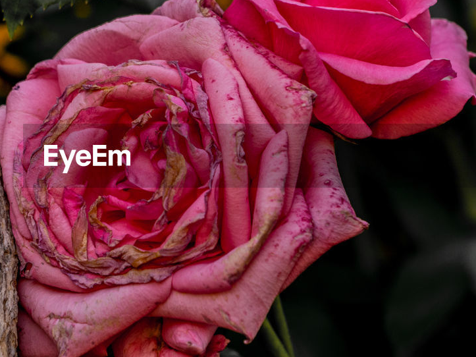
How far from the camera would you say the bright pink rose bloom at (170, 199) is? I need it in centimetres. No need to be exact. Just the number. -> 21
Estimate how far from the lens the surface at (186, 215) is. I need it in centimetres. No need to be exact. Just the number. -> 21
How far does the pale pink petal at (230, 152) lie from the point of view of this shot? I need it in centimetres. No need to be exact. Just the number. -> 20
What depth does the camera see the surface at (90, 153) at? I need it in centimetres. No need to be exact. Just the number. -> 22
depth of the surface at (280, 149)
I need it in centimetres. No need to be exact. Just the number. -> 20
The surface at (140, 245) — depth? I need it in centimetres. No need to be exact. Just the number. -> 21
